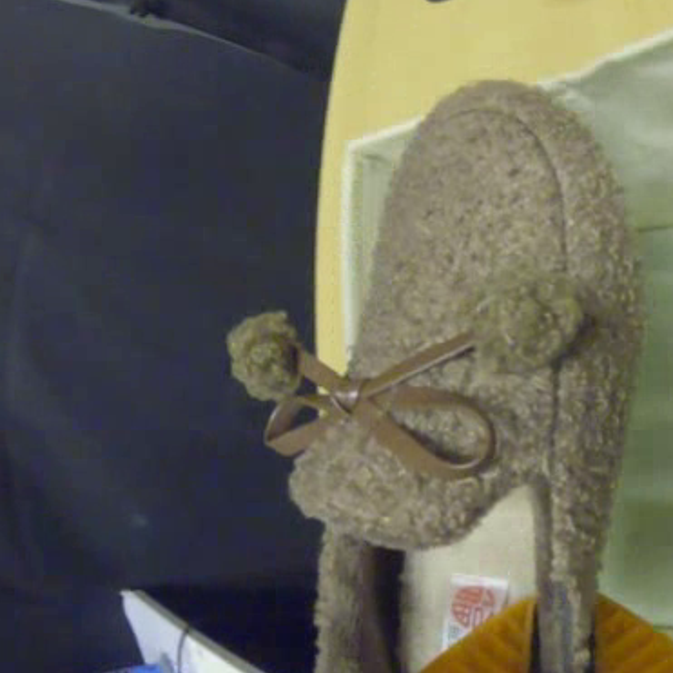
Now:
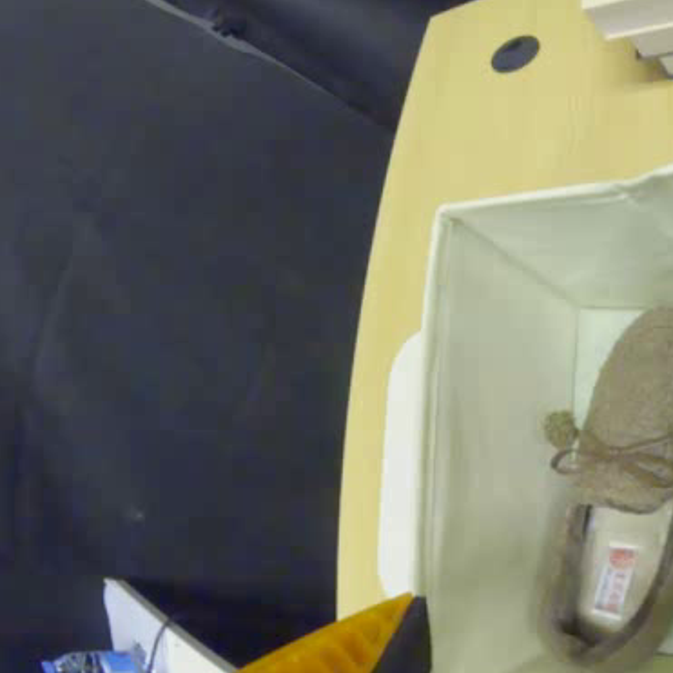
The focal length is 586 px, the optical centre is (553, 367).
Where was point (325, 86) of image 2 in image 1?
[257, 49]
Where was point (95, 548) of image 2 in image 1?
[105, 562]
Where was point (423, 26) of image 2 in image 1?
out of view
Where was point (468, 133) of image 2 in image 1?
[408, 68]
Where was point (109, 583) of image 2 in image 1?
[125, 595]
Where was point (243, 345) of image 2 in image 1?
[215, 328]
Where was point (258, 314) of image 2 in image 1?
[225, 293]
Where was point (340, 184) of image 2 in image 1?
[289, 146]
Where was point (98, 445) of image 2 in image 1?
[85, 456]
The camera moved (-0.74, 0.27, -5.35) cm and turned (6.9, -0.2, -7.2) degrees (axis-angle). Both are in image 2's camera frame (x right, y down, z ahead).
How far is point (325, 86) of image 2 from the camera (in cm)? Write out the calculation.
In image 1: (257, 49)
Lens distortion: too large to triangulate
Depth by eye ≈ 80.8 cm
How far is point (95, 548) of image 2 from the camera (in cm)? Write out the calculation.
In image 1: (105, 562)
Lens distortion: too large to triangulate
Depth by eye ≈ 65.4 cm
